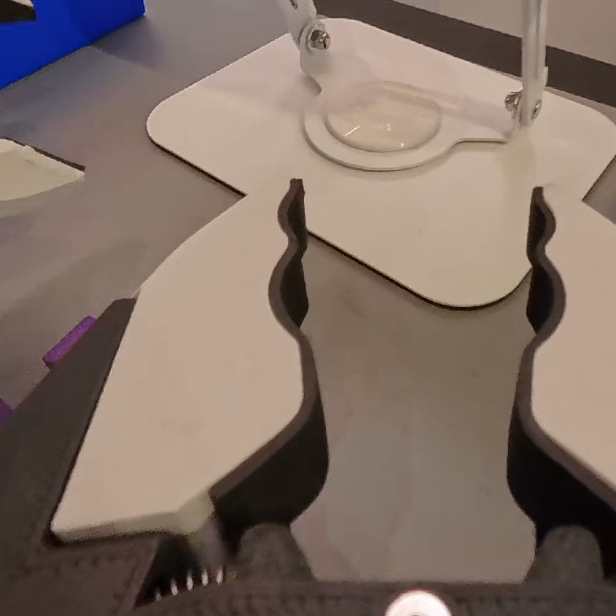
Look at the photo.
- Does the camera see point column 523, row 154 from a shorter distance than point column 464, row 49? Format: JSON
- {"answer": true}
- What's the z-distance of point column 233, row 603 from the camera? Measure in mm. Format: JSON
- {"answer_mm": 59}
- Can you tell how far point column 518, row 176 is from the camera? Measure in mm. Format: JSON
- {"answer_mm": 273}
